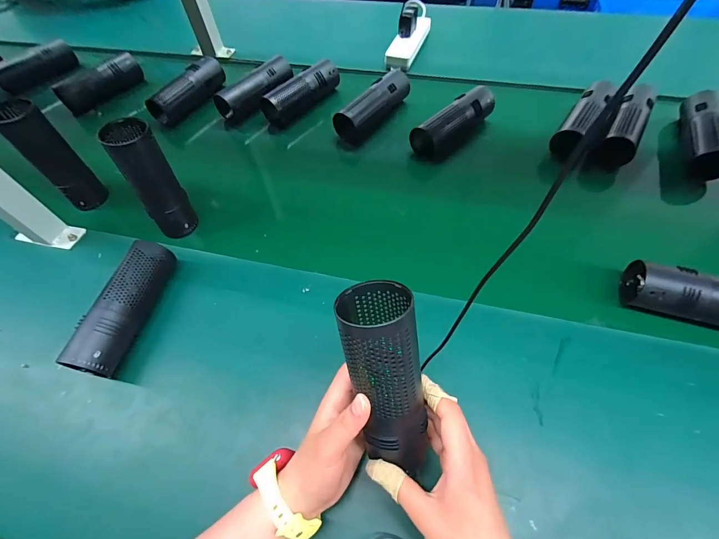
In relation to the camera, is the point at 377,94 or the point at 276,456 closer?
the point at 276,456

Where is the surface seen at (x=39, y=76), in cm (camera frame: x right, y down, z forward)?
(-74.0, -44.7, 79.7)

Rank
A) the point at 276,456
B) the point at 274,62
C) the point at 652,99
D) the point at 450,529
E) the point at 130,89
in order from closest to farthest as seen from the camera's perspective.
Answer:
the point at 450,529 < the point at 276,456 < the point at 652,99 < the point at 274,62 < the point at 130,89

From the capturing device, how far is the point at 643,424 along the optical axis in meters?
0.351

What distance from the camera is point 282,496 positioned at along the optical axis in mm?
266

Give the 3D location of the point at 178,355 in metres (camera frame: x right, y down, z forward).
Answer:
(-0.216, 0.102, 0.412)

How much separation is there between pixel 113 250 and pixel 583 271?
781mm

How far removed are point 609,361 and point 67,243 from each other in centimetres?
73.5

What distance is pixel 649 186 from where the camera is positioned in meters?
0.577

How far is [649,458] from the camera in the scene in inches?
13.22

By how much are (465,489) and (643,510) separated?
0.214 m

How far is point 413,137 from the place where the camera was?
1.940 feet

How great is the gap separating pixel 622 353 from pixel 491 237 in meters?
0.336

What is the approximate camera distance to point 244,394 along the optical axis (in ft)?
1.282

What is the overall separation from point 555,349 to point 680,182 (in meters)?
0.426

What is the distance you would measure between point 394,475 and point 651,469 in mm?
263

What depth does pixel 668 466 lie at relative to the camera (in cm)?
33.2

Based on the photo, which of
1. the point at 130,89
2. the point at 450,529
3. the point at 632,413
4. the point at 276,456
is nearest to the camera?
the point at 450,529

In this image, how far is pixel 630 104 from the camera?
591 millimetres

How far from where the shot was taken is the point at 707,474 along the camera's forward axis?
1.073 feet

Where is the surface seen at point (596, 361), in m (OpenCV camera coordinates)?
(0.265, 0.103, 0.386)

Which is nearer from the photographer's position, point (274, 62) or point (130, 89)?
point (274, 62)
